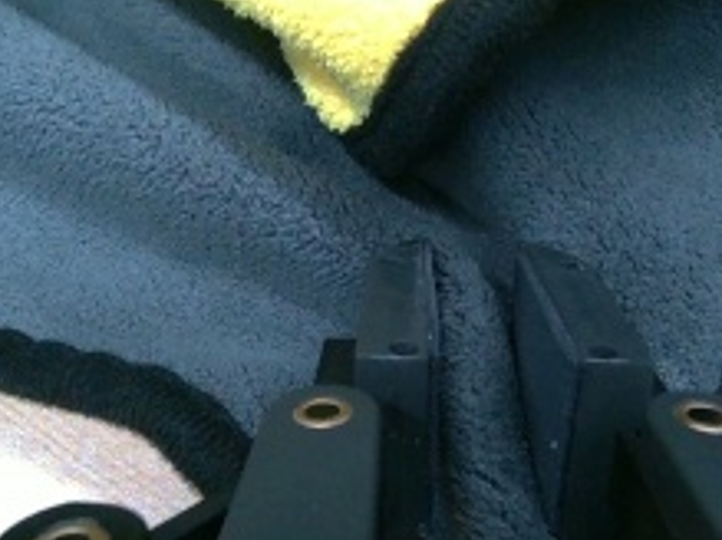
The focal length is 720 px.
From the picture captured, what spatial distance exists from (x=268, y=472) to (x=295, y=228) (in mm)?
53

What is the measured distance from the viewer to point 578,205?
0.355 ft

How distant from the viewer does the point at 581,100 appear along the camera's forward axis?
121 mm

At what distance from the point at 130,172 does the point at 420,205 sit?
4.7 cm

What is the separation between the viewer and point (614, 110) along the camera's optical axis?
0.395ft

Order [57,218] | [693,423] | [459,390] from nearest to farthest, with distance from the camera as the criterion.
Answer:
1. [693,423]
2. [459,390]
3. [57,218]

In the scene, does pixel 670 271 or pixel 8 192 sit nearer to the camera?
pixel 670 271

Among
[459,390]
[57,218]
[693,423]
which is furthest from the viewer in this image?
[57,218]

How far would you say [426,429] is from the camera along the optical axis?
7.6cm

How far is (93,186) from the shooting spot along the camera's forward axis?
121mm

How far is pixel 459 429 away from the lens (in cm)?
9.1

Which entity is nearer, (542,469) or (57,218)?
(542,469)

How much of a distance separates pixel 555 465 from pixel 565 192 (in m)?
0.048

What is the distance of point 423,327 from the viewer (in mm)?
80

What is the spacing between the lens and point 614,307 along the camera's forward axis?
82 mm

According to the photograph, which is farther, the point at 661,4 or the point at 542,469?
the point at 661,4

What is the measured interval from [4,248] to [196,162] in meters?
0.033

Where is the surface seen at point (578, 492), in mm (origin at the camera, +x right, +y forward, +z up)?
(24, 76, -24)

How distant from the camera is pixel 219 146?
4.72 inches

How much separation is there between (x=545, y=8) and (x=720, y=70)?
0.151 ft

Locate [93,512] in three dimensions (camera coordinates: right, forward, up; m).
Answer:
(-0.023, 0.062, -0.021)

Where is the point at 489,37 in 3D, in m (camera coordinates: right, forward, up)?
(0.018, 0.097, 0.032)

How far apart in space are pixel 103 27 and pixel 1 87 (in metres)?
0.025
